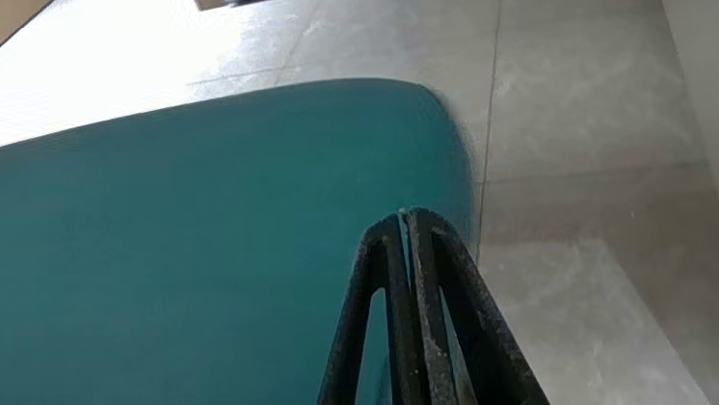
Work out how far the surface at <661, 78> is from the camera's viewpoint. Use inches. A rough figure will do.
49 inches.
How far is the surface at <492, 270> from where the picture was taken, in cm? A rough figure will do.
100 centimeters.
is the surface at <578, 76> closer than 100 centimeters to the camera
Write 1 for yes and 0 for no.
0
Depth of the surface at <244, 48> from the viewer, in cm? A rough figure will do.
191 centimeters.
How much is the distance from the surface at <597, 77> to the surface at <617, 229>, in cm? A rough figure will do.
44 centimeters.
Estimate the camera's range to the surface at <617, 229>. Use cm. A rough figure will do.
100 centimeters.
